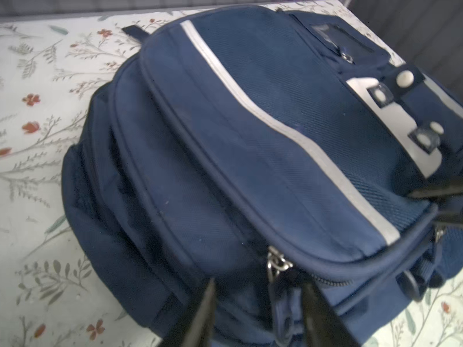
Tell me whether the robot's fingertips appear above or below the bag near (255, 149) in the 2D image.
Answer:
The robot's fingertips appear below the bag near (255, 149) in the 2D image.
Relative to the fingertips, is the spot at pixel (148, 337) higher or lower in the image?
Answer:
The spot at pixel (148, 337) is lower in the image.
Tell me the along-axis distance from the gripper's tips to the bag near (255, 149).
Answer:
Something like 5 cm.
